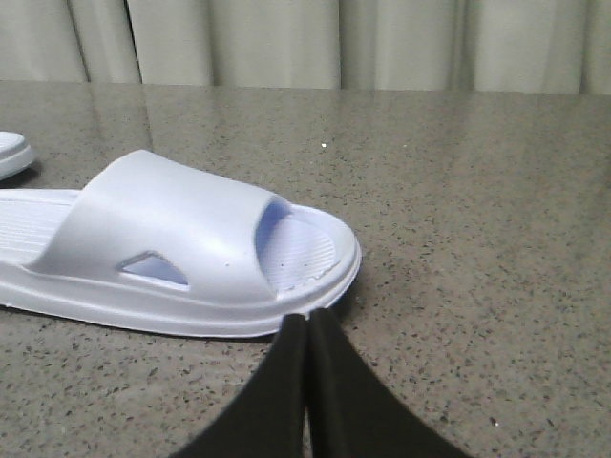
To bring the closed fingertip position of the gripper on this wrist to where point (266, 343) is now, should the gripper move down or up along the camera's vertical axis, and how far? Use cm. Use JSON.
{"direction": "down", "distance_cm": 2.3}

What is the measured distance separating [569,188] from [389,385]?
0.781 feet

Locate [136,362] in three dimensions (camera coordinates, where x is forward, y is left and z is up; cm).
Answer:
(19.8, 7.3, -6.0)

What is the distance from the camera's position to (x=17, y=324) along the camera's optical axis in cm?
21.9

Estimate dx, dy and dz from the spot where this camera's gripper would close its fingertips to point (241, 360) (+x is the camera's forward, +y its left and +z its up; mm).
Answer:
(82, 30, -28)

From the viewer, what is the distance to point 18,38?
0.621m

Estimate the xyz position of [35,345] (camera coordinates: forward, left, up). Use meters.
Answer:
(0.207, 0.120, -0.056)

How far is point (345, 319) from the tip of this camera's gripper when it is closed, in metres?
0.106

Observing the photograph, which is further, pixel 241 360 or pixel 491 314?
pixel 491 314

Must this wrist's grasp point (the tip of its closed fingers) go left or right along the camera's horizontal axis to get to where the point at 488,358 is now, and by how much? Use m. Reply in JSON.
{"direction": "right", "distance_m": 0.075}

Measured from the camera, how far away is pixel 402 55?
574 mm

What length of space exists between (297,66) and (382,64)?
107mm

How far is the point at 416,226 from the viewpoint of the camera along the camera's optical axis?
0.971ft

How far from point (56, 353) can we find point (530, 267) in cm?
23.7

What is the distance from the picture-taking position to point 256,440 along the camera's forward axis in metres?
0.065

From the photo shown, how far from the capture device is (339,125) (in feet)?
1.549

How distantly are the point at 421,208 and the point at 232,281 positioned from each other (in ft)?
0.545

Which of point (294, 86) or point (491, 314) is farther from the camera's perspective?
point (294, 86)

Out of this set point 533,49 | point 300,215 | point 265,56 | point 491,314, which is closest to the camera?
point 491,314

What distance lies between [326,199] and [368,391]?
0.255 meters

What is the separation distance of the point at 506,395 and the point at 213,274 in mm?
125

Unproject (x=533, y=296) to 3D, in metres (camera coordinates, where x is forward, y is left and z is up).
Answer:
(0.235, -0.112, -0.038)

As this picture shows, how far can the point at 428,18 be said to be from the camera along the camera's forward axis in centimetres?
55.0

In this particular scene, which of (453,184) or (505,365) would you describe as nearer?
(505,365)

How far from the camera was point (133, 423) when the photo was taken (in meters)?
0.173

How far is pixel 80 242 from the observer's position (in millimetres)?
198

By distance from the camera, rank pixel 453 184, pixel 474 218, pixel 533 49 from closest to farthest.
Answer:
pixel 474 218, pixel 453 184, pixel 533 49
